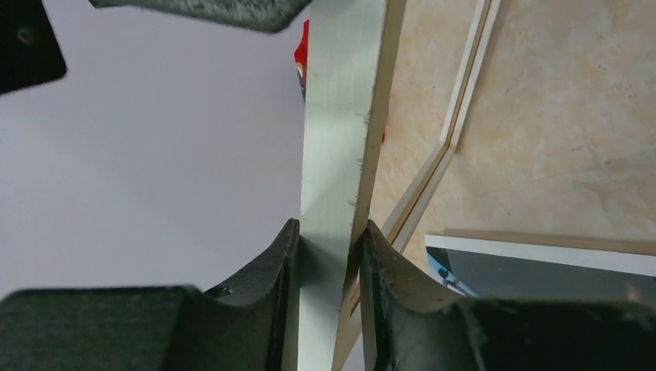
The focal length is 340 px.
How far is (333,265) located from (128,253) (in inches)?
20.56

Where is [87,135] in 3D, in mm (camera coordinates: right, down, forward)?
(-395, -80, 529)

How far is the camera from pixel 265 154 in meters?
0.629

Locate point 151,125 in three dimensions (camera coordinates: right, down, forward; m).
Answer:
(-0.311, -0.102, 0.567)

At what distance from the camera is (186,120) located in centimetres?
59.0

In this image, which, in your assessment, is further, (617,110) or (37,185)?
(37,185)

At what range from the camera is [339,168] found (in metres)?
0.106

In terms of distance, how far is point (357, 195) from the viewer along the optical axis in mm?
107

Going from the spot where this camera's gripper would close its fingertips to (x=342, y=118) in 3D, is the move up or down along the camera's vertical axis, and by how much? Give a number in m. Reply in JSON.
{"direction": "up", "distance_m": 0.040}

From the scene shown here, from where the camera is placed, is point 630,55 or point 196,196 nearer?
point 630,55

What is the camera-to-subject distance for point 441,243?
463 mm

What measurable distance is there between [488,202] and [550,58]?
0.160m

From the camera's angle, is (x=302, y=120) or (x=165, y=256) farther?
(x=302, y=120)

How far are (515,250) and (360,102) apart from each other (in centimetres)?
33.3

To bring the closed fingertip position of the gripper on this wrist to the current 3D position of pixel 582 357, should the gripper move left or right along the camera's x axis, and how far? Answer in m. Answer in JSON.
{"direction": "right", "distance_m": 0.022}

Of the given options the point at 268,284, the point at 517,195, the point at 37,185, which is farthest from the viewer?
the point at 37,185

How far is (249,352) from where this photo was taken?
2.23 inches

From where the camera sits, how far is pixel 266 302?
62mm

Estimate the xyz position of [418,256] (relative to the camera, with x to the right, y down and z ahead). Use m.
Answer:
(0.132, 0.112, 0.523)

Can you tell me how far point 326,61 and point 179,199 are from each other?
0.535 metres

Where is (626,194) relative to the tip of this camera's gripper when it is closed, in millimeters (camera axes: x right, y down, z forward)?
(232, -12, 112)

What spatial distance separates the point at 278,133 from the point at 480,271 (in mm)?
427

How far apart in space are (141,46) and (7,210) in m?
0.329

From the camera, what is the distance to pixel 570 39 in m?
0.282

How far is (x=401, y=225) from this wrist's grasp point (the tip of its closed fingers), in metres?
0.090

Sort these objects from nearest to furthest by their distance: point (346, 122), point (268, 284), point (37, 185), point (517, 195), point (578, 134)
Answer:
point (268, 284), point (346, 122), point (578, 134), point (517, 195), point (37, 185)

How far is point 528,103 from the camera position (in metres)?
0.324
